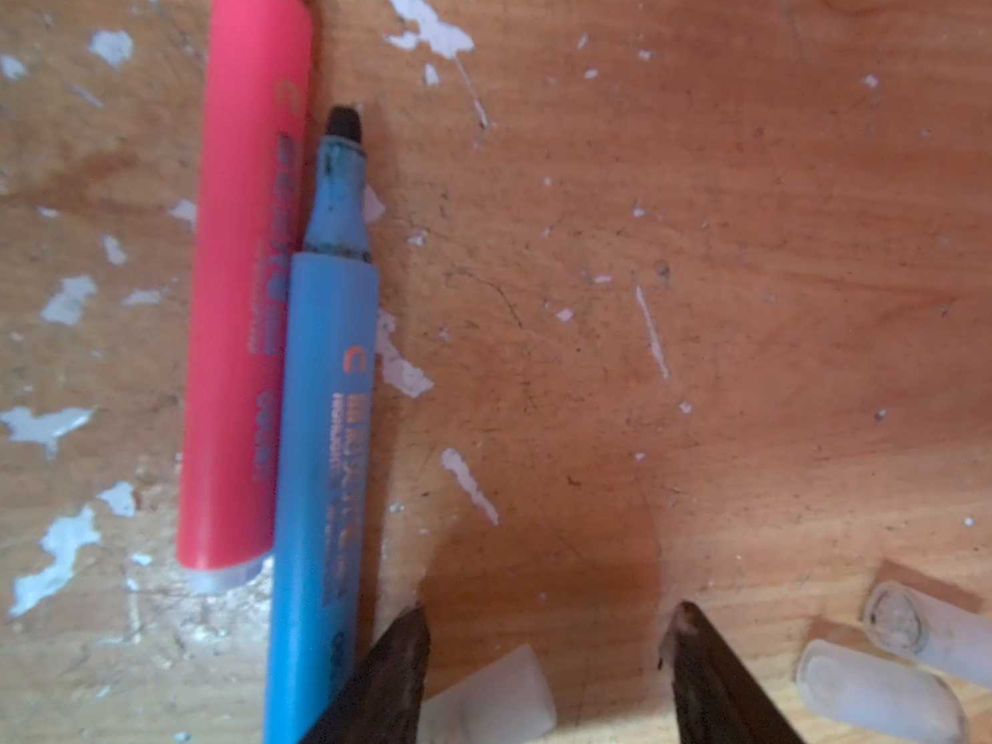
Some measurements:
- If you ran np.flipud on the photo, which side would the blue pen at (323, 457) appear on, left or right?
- Left
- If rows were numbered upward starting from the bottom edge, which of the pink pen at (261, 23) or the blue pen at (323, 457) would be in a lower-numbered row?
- The blue pen
